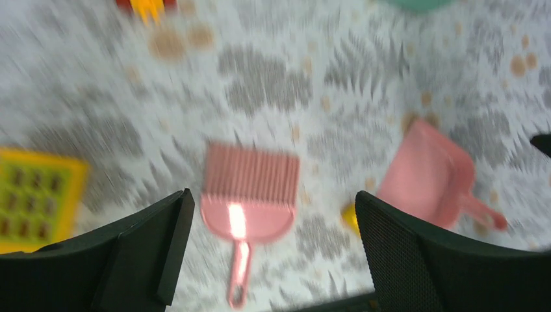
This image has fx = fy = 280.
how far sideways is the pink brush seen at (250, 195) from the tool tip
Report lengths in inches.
1.2 in left
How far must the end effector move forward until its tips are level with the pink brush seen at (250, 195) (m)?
0.109 m
